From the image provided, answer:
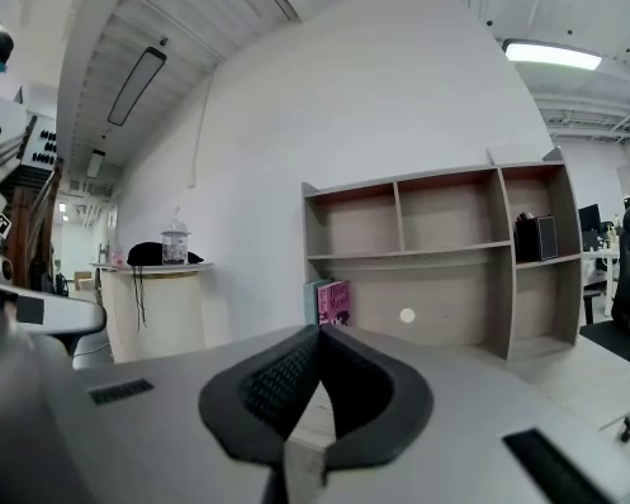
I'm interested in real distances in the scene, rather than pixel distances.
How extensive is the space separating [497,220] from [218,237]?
127.4 centimetres

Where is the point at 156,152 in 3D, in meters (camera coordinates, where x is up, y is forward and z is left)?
(1.101, 1.689, 1.852)

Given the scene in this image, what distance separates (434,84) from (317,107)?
1.751 feet

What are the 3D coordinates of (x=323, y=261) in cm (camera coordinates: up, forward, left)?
(-3.7, 73.6, -3.4)

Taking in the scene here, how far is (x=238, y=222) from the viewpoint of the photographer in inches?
38.58

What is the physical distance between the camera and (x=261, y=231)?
0.907 meters

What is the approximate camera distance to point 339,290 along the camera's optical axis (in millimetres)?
644

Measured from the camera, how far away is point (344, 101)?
27.82 inches

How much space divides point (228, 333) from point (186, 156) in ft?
4.563

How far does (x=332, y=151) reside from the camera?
0.738 metres

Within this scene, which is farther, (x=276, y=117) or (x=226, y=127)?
(x=226, y=127)

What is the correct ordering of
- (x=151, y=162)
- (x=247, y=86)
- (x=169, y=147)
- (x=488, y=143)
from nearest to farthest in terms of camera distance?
(x=488, y=143) < (x=247, y=86) < (x=169, y=147) < (x=151, y=162)

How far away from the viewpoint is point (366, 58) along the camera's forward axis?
0.645m

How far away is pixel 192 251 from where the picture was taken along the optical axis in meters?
1.202

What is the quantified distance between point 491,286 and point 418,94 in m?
0.771

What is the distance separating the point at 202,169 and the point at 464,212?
1517 millimetres

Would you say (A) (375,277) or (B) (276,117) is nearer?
(A) (375,277)

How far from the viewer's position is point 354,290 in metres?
0.697

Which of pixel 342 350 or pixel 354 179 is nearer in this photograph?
pixel 342 350

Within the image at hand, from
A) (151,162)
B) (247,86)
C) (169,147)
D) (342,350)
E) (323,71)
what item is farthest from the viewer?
(151,162)

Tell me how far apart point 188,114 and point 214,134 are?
738 mm

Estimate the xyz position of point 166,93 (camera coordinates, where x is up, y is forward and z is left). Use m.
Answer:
(1.719, 1.413, 1.689)

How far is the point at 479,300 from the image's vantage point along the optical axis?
1.655 feet
